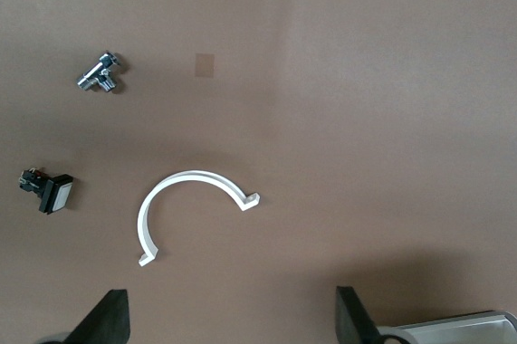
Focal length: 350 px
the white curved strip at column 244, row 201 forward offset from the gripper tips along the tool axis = 329mm
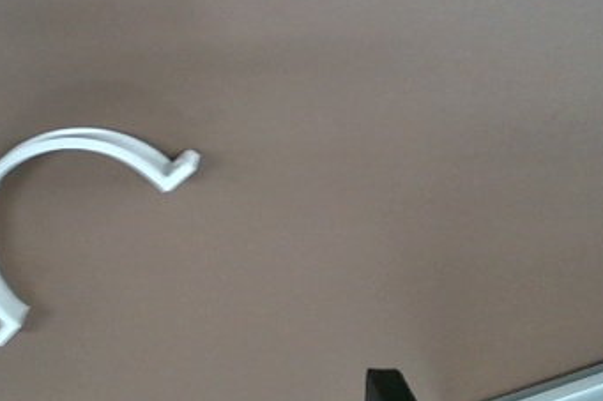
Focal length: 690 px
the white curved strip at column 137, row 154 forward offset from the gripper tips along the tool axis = 287mm
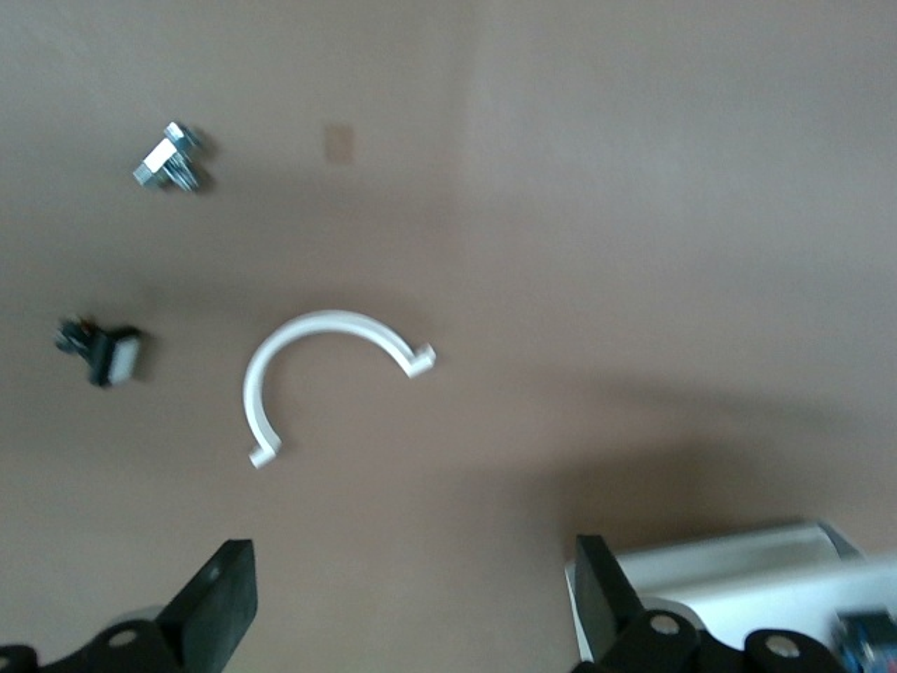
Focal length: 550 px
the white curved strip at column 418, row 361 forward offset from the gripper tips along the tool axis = 324mm
